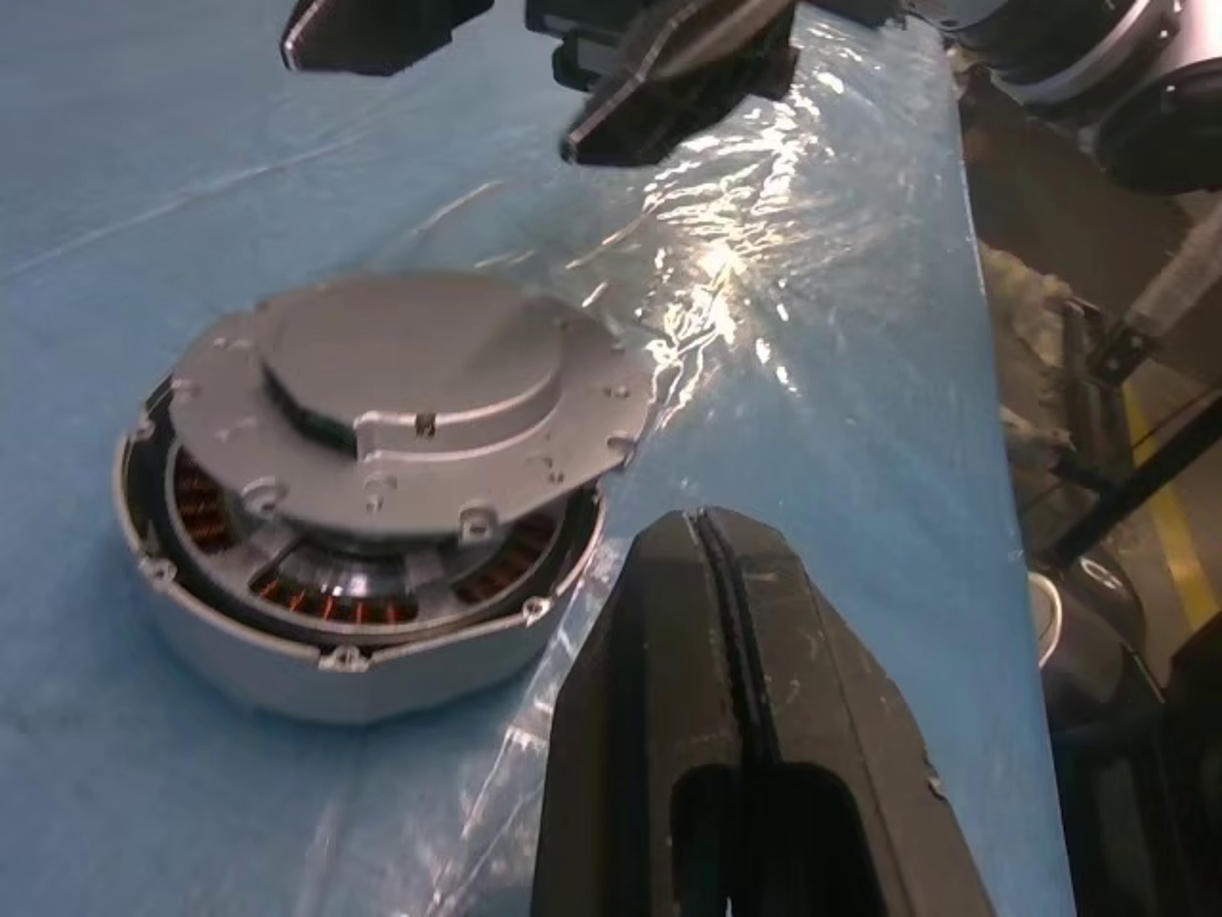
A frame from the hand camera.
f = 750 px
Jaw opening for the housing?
Approximately 0.085 m.
